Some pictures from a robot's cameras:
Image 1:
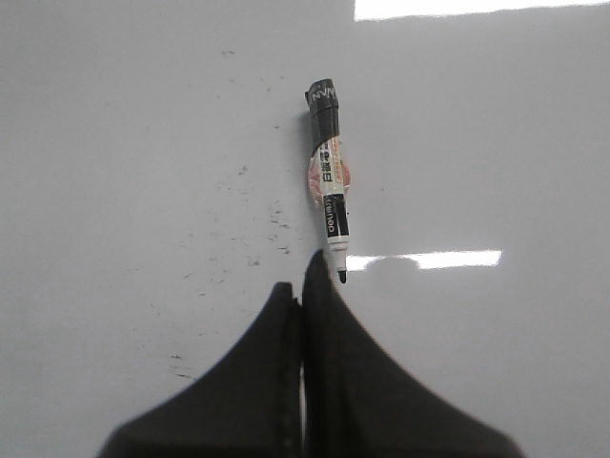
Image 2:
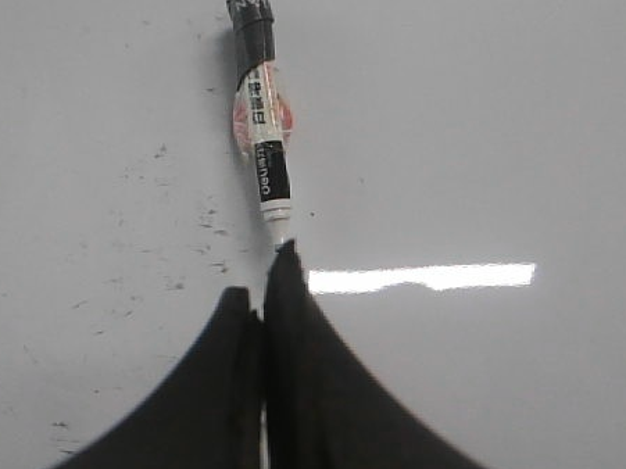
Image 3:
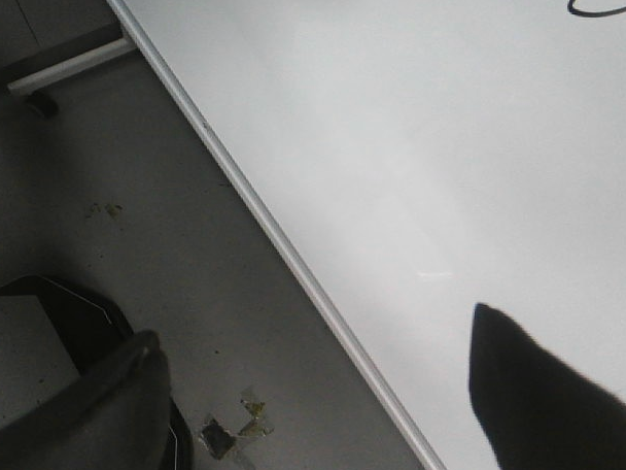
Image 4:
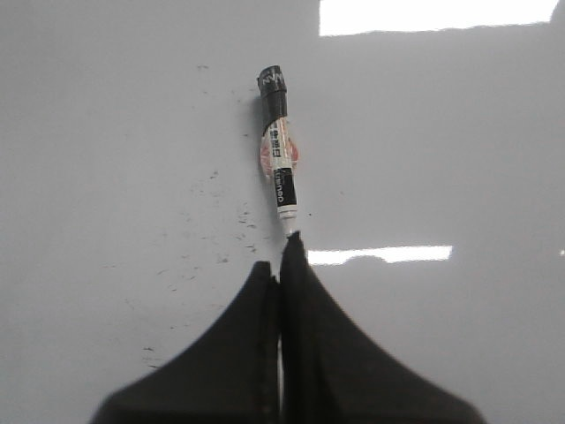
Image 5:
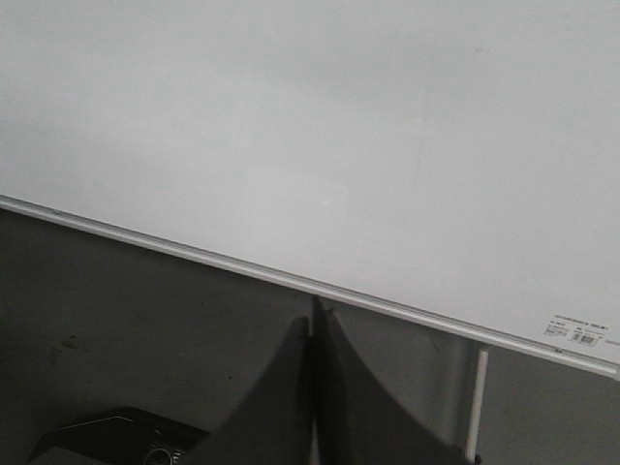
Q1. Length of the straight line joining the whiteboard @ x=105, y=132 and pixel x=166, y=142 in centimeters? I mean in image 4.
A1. roughly 4.9 centimeters

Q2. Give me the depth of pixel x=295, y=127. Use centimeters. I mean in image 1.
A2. roughly 34.5 centimeters

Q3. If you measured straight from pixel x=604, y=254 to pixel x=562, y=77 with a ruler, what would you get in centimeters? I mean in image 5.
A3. roughly 15.3 centimeters

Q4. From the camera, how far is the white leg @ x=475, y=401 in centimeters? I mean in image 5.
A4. roughly 98.1 centimeters

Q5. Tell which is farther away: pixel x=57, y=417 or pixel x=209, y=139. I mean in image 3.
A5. pixel x=209, y=139

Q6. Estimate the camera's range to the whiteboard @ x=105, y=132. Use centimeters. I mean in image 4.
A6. roughly 34.7 centimeters

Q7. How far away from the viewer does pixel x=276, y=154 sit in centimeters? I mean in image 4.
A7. roughly 32.1 centimeters

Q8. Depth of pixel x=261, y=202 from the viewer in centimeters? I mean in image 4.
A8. roughly 33.9 centimeters

